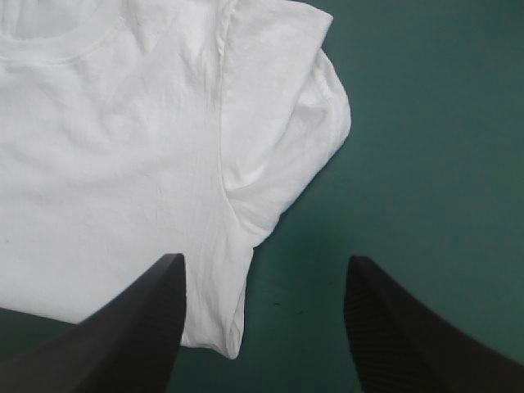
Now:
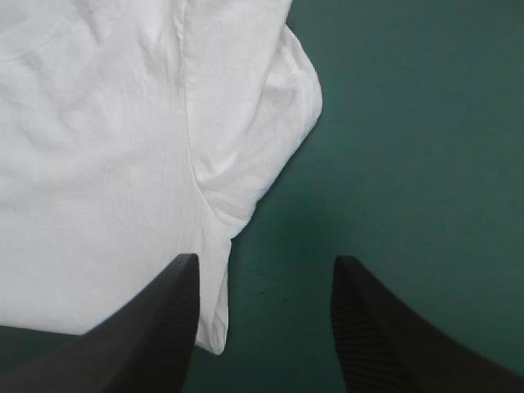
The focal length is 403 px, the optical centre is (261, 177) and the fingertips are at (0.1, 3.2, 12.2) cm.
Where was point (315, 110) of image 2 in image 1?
[343, 130]
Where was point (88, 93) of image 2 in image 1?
[129, 99]
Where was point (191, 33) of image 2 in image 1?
[232, 50]
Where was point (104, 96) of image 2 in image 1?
[143, 103]
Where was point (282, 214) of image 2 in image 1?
[304, 229]
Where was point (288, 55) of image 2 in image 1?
[321, 77]
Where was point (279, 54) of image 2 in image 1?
[312, 75]
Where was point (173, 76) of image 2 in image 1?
[210, 89]
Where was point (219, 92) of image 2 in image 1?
[253, 107]
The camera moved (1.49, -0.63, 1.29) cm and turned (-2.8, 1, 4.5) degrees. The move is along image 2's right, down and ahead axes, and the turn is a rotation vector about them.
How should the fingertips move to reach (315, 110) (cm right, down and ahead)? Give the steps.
Same point in image 1: (343, 130)
Lens distortion: small
With the camera's turn undone = (343, 130) rotated by (2.8, -1, -4.5) degrees = (332, 104)
Parallax in x = 332 − 315 = 17 px
Pixels from centre = 332 − 261 = 71 px
Depth = (focal length × move right − pixels from centre × move ahead) / parallax = (403 × 1.49 − 71 × 1.29) / 17 = (600.47 − 91.59) / 17 = 508.88 / 17 = 29.9 cm
Right of the camera = (x − centre x) × depth / focal length = (315 − 261) × 29.9 / 403 = 4.0 cm
Down from the camera = (y − centre y) × depth / focal length = (110 − 177) × 29.9 / 403 = -5.0 cm
Offset = (right, down, depth) − fingertips = (4.0, -5.0, 29.9) − (0.1, 3.2, 12.2) = (3.9, -8.2, 17.7) cm
Would the fingertips close on that exact spot? no
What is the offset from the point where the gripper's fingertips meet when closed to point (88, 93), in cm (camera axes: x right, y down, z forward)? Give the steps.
Same point in image 1: (129, 99)
Lens distortion: small
With the camera's turn undone = (129, 99) rotated by (2.8, -1, -4.5) degrees = (113, 89)
Parallax in x = 113 − 88 = 25 px
Pixels from centre = 113 − 261 = -148 px
Depth = (focal length × move right − pixels from centre × move ahead) / parallax = (403 × 1.49 − (-148) × 1.29) / 25 = (600.47 − (-190.92)) / 25 = 791.39 / 25 = 31.7 cm
Right of the camera ≈ -13.4 cm
Down from the camera ≈ -6.5 cm
Offset = (right, down, depth) − fingertips = (-13.4, -6.5, 31.7) − (0.1, 3.2, 12.2) = (-13.5, -9.7, 19.5) cm
Would the fingertips close on that exact spot? no
